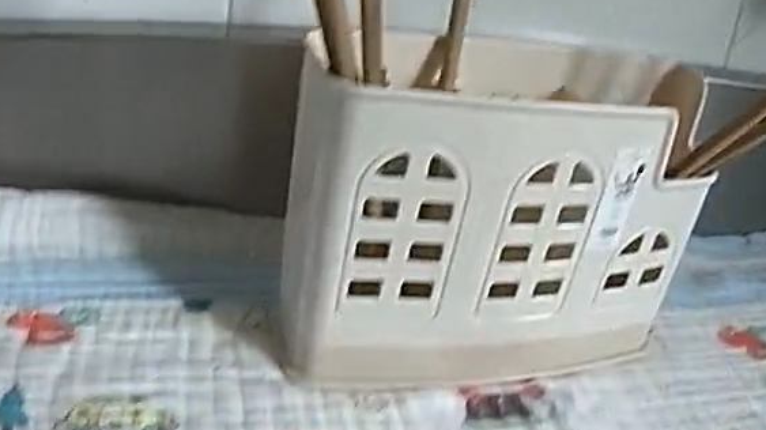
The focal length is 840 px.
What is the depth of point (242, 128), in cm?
43.3
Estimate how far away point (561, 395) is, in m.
0.377
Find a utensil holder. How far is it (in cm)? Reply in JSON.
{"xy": [494, 232], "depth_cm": 34.0}
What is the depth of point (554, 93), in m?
0.382
